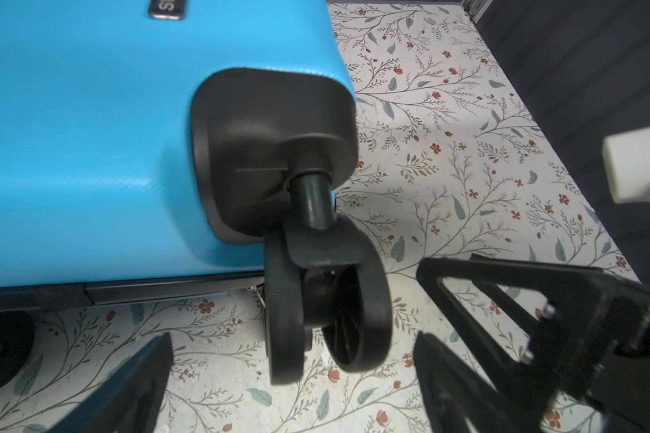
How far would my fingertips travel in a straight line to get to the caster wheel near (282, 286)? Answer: 26 mm.
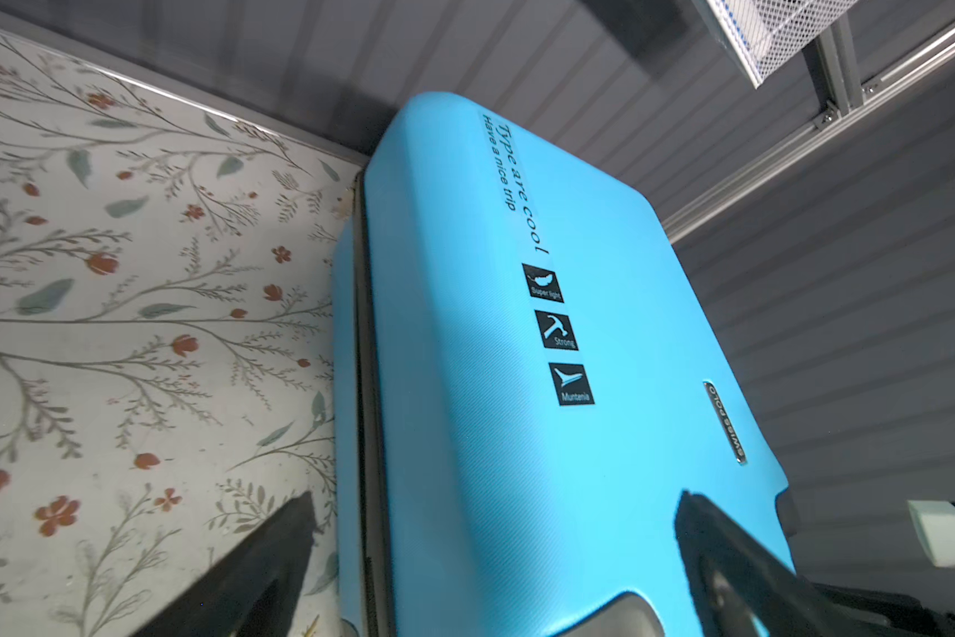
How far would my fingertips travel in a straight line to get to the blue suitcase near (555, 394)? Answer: 87 mm.
